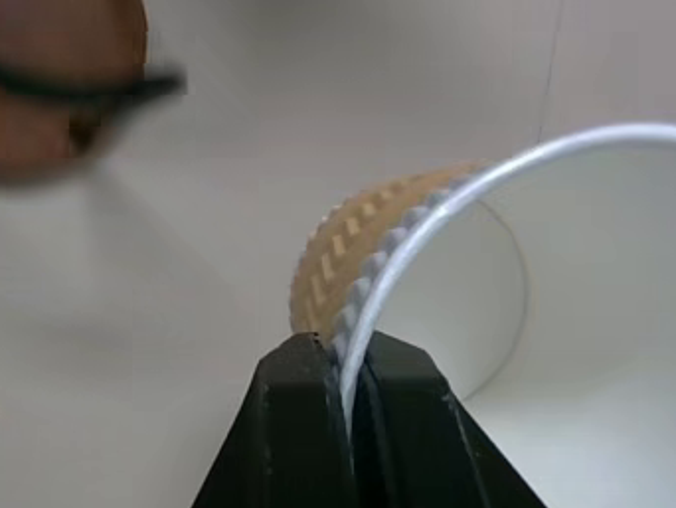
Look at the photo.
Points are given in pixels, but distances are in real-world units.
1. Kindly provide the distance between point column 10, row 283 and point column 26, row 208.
roughly 2.7 cm
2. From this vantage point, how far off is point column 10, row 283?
roughly 26.3 cm
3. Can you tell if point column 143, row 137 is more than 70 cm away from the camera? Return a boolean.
false
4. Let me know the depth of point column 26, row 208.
roughly 26.5 cm
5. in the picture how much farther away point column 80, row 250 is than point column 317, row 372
roughly 19.8 cm
